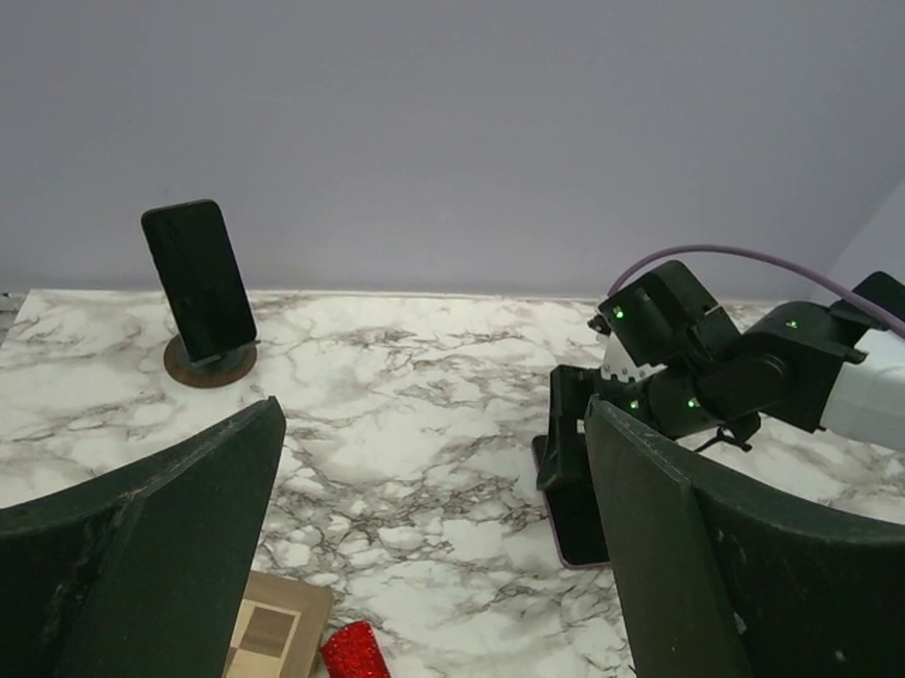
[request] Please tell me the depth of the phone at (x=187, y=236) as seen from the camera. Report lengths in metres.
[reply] Approximately 0.511 metres.
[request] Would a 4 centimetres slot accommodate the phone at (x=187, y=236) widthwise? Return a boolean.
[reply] False
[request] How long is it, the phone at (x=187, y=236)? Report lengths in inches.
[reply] 5.7 inches, roughly.
